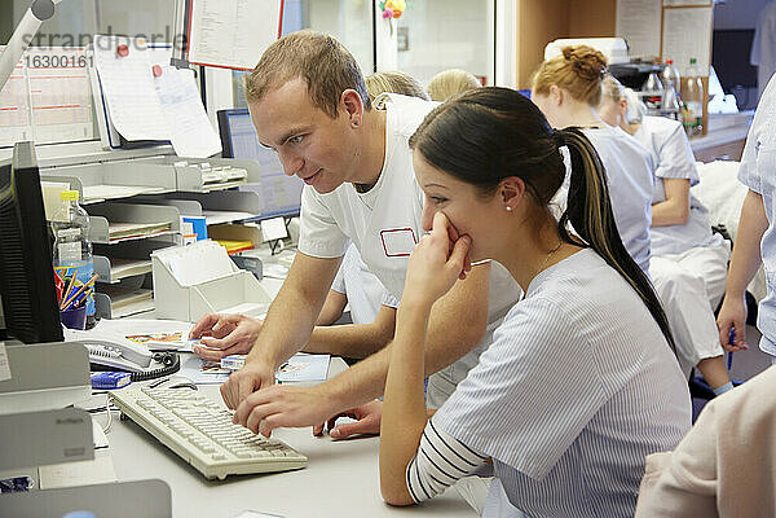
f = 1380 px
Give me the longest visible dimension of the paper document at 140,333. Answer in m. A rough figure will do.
0.3 m.
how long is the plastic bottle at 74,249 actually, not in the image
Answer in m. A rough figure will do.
0.3 m.
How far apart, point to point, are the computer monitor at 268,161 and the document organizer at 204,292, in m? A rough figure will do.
0.8 m.
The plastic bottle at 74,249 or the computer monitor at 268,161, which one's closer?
The plastic bottle.
